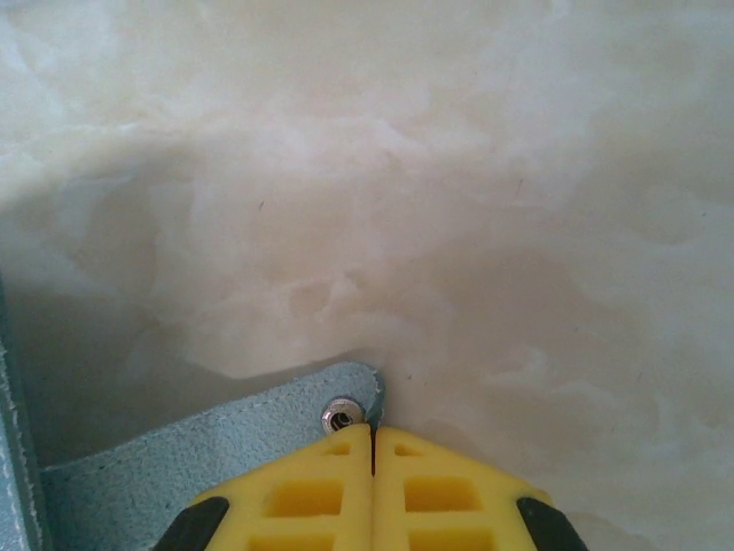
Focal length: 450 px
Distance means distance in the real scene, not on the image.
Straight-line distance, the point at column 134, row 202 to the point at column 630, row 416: 0.116 metres.
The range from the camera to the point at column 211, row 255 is 0.102 metres.
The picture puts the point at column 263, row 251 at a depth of 0.100 metres.
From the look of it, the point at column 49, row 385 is 0.111 metres from the camera.
